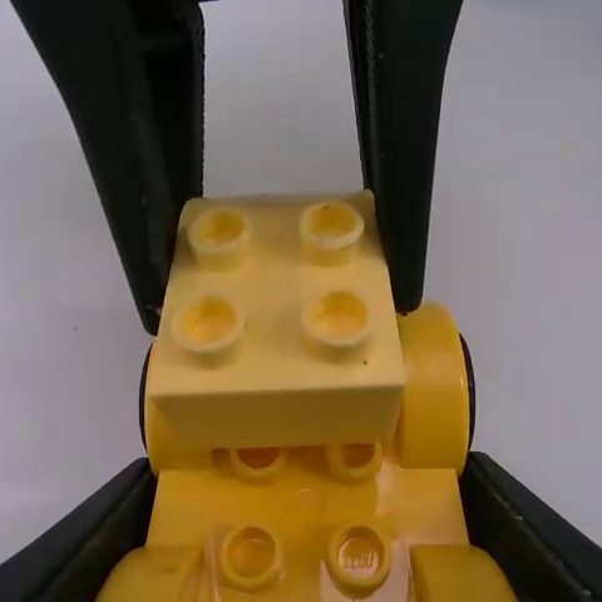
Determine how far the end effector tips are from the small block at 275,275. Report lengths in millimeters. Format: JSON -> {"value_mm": 47}
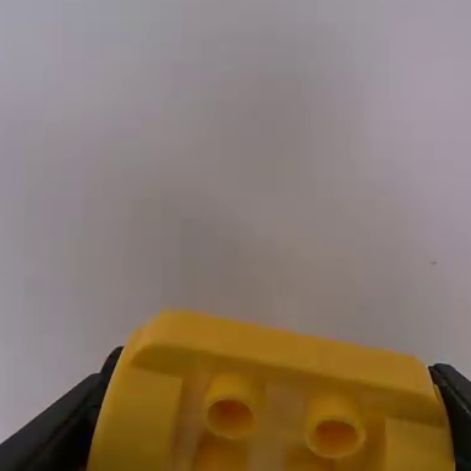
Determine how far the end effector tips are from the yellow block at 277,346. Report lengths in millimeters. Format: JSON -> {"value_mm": 19}
